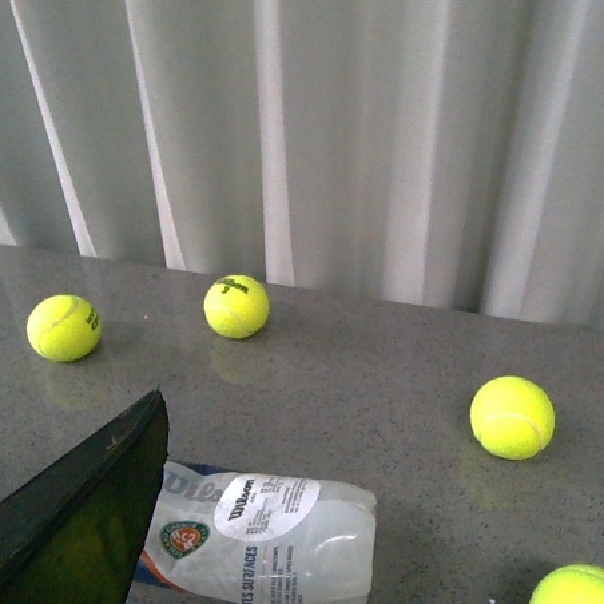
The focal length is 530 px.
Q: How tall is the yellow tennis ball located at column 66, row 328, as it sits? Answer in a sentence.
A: The yellow tennis ball located at column 66, row 328 stands 6.3 centimetres high.
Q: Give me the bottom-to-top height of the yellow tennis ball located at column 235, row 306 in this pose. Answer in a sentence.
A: The yellow tennis ball located at column 235, row 306 rises 6.7 centimetres from the table.
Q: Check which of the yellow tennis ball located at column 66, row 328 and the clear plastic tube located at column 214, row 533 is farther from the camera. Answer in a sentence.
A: Of the pair the yellow tennis ball located at column 66, row 328 and the clear plastic tube located at column 214, row 533, the one farther out is the yellow tennis ball.
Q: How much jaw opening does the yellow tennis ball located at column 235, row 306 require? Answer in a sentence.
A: To fit around the yellow tennis ball located at column 235, row 306, the fingers should spread 7.0 centimetres.
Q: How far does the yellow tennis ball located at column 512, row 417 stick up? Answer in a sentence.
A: The yellow tennis ball located at column 512, row 417 rises 6.5 centimetres from the table.
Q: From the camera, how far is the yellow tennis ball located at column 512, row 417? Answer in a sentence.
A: Seen from the camera, the yellow tennis ball located at column 512, row 417 lies at a depth of 42.2 centimetres.
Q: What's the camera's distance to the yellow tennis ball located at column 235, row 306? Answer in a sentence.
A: In this image, the depth of the yellow tennis ball located at column 235, row 306 is roughly 55.7 centimetres.
